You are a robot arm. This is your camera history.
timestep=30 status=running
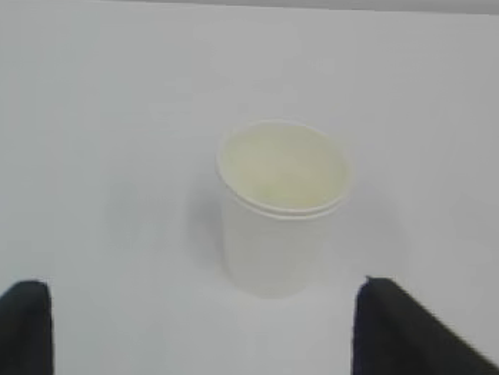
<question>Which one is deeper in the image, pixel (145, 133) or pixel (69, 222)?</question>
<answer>pixel (145, 133)</answer>
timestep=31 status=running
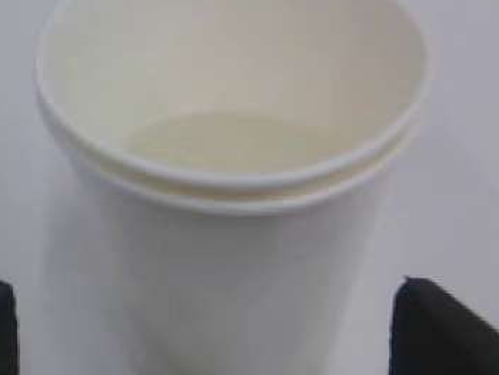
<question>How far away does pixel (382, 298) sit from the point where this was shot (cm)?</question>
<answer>18.6cm</answer>
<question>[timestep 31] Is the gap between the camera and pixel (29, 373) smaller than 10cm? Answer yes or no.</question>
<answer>no</answer>
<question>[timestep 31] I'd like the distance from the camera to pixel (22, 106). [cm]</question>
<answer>24.8cm</answer>
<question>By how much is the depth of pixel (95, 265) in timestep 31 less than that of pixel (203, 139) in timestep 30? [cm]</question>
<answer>32.4cm</answer>
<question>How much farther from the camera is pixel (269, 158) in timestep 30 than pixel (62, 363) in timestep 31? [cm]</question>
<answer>23.8cm</answer>
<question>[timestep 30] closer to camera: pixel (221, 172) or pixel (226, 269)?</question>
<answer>pixel (221, 172)</answer>
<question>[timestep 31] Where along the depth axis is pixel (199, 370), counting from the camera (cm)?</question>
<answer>16.2cm</answer>
